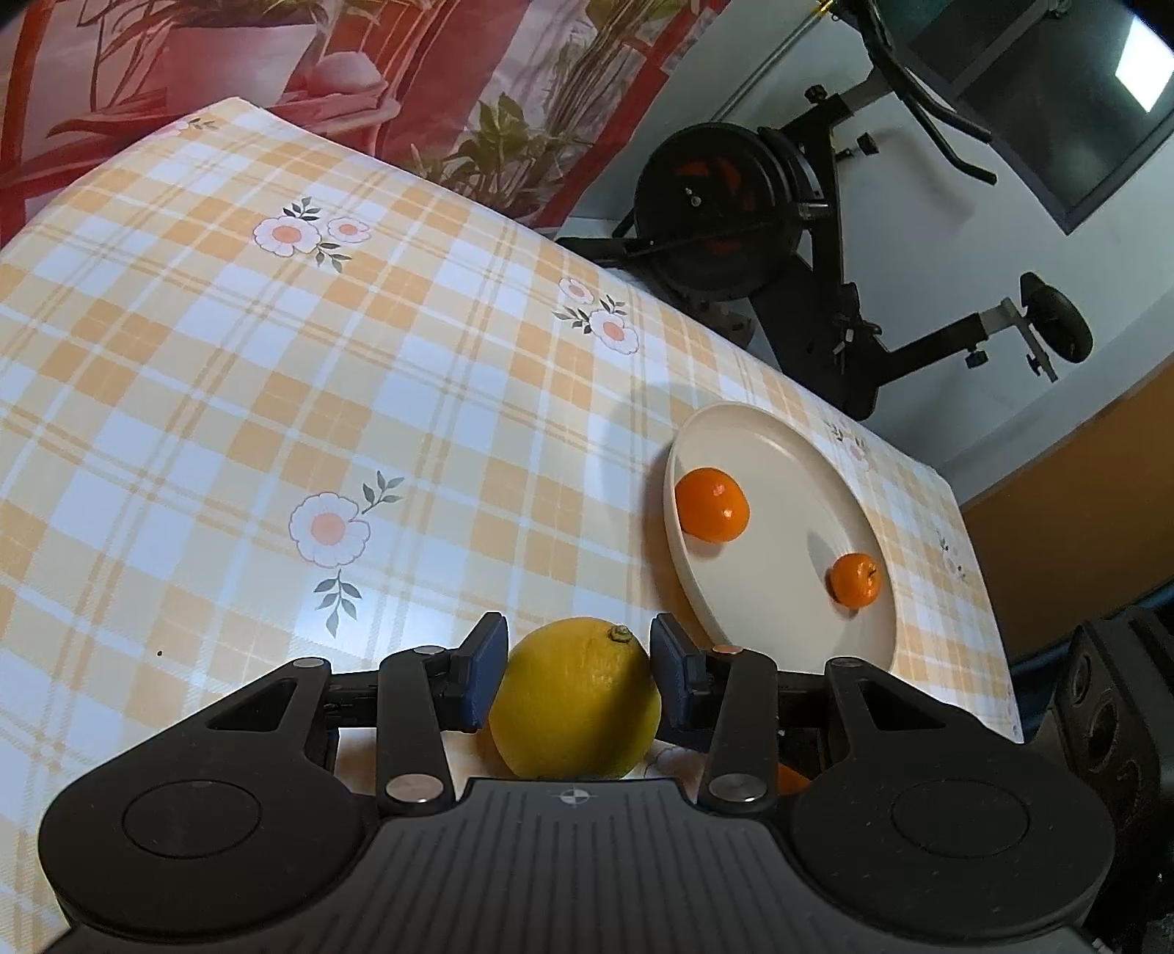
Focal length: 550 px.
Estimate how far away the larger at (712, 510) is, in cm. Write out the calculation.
Real size ≈ 3.9 cm
Endpoints: (703, 468), (720, 544)
Apparent size = √((720 - 703)² + (544 - 468)²) = 78 px
Distance = focal length · real size / apparent size = 550 · 3.9 / 78 = 27.5 cm
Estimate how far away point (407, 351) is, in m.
0.249
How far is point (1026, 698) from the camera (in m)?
0.699
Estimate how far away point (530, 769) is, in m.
0.141
